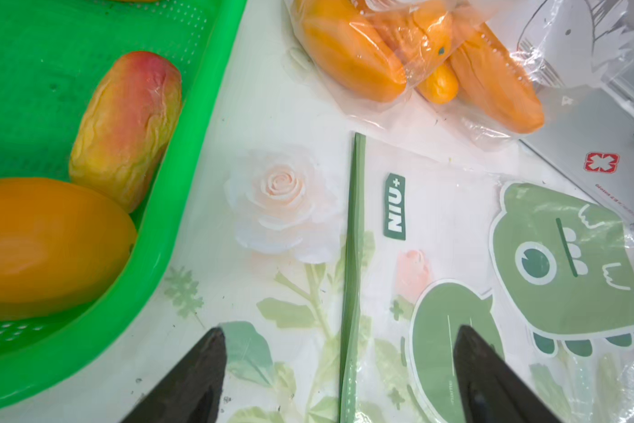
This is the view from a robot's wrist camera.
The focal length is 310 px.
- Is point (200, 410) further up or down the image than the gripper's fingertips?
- Down.
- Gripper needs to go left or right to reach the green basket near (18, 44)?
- Left.
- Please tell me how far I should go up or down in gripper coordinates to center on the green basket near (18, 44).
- 2.5 inches up.
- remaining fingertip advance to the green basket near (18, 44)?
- 8.1 inches.
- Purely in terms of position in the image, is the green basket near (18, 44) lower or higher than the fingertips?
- Higher.
